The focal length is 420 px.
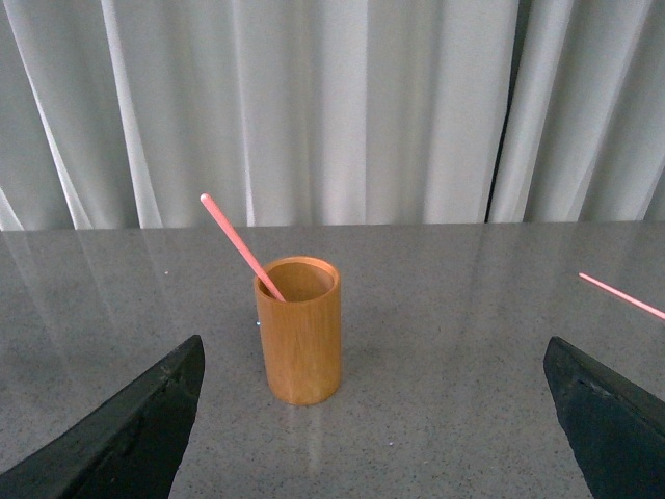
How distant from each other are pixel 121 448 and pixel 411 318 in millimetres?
487

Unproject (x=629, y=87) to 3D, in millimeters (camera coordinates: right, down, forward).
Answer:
(495, -279, 685)

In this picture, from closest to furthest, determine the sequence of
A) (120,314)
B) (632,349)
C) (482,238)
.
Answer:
(632,349)
(120,314)
(482,238)

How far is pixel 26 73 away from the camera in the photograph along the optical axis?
64.0 centimetres

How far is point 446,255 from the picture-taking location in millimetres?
670

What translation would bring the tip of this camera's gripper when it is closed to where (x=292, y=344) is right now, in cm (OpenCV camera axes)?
(-4.3, 5.6, 26.2)

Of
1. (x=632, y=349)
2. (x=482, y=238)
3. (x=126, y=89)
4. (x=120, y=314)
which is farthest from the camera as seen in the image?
(x=482, y=238)

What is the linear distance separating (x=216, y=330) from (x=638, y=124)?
30.39 inches

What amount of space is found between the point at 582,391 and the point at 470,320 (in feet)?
1.512

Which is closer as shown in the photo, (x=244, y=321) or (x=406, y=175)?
(x=244, y=321)

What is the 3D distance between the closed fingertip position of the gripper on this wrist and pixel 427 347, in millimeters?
407

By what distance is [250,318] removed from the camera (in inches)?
20.83

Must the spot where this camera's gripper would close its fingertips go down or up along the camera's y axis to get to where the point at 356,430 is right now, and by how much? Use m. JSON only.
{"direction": "down", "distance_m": 0.142}

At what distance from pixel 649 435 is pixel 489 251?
2.121 feet

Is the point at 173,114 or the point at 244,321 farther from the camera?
the point at 173,114

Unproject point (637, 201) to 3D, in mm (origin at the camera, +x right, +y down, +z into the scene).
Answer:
(571, -101, 769)

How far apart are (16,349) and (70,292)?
0.386 ft

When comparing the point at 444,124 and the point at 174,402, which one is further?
the point at 444,124

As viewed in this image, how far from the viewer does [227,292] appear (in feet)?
1.903

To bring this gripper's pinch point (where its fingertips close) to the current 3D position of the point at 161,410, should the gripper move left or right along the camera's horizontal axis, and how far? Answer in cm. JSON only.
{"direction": "left", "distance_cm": 4.0}

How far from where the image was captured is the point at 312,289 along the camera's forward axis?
0.414 m

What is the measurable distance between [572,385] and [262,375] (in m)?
0.391

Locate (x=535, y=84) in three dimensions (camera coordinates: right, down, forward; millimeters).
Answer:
(322, -271, 654)

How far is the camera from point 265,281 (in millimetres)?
378

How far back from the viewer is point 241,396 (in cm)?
42.1

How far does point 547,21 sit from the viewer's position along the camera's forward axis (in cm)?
61.0

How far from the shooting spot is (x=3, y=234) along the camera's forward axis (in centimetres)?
73.6
